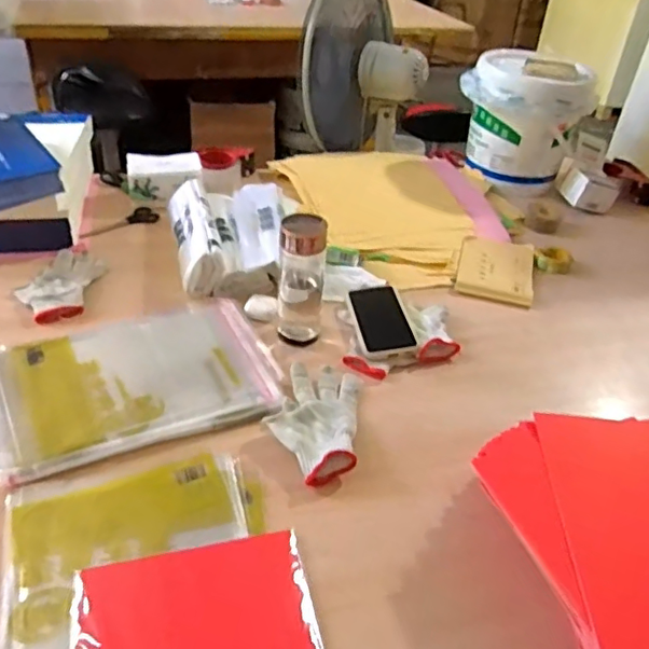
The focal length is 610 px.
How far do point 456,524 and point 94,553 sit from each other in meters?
0.376

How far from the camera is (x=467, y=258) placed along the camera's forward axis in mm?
1113

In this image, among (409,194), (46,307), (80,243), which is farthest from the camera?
(409,194)

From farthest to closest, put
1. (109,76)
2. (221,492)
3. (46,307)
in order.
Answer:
(109,76), (46,307), (221,492)

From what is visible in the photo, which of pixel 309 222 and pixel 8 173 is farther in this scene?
pixel 8 173

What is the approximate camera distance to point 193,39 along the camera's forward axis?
2.382 meters

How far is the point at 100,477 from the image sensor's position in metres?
0.671

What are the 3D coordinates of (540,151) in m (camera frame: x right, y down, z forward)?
(0.467, -0.374, 1.314)

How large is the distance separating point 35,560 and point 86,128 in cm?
90.0

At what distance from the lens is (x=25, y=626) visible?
1.785 feet

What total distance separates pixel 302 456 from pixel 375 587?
0.538 ft

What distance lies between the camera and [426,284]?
104.6cm

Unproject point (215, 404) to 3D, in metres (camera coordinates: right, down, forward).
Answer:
(-0.138, 0.101, 0.766)

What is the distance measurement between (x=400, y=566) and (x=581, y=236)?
89.3 cm

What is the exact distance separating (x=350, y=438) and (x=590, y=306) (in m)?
0.566

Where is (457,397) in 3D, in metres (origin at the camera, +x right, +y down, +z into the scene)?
(0.182, 0.099, 0.834)

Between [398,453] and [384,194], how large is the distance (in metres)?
0.665

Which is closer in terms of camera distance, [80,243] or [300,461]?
[300,461]

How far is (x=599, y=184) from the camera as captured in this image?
1314mm

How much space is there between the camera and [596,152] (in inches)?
52.77

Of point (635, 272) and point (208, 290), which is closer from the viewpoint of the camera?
point (208, 290)

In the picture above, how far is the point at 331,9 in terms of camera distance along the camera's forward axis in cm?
139.5

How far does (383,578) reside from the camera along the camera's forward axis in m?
0.607
